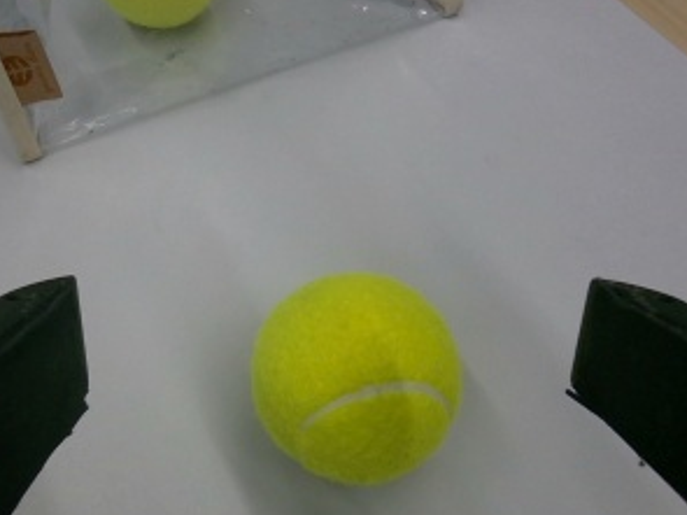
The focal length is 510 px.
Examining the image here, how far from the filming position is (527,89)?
0.914ft

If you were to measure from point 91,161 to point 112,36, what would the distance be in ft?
0.276

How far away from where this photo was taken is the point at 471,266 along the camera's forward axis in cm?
22.8

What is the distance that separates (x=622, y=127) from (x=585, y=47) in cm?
5.6

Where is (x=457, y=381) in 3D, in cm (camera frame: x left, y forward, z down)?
(-3.3, 15.5, 3.7)

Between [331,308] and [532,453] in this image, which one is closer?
[331,308]

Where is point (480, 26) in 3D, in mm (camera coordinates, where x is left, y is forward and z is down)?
(-76, 296, -130)

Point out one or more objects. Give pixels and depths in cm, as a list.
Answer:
- ball (357, 376): 13.5 cm

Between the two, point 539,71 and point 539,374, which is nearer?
point 539,374

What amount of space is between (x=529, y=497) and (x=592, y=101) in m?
0.200

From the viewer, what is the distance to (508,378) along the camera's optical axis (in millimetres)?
208

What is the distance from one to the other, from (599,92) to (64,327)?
0.955 feet

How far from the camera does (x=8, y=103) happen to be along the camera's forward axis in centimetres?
20.0

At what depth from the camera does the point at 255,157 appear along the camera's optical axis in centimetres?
24.0

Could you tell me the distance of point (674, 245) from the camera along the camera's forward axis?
0.245 metres

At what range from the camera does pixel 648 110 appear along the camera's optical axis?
28.0 centimetres

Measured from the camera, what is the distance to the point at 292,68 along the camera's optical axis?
268 mm

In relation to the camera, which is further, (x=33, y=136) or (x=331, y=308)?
(x=33, y=136)
